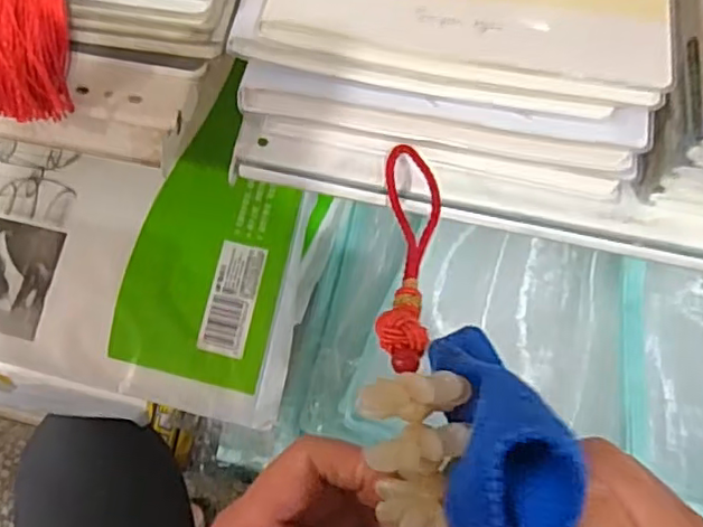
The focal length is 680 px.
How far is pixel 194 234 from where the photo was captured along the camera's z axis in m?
0.499

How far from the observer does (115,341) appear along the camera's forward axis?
471 millimetres

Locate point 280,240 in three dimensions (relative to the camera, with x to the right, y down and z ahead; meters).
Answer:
(-0.058, -0.019, 0.514)

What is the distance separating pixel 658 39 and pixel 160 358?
35.0cm

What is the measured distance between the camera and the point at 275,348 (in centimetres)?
48.9

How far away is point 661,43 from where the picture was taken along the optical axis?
324 millimetres

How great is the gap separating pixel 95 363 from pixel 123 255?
0.266 feet

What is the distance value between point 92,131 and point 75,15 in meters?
0.061

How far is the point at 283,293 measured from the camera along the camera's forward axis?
0.502 metres

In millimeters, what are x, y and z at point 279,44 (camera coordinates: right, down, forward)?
(-36, -103, 314)

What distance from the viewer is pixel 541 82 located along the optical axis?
32.6 cm

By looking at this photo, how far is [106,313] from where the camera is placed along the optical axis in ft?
1.556

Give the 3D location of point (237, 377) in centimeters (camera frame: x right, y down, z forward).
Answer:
(-8.5, 8.0, 48.3)

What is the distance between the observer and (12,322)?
0.458m

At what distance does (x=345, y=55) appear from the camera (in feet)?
1.042

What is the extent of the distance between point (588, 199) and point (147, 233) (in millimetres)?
295
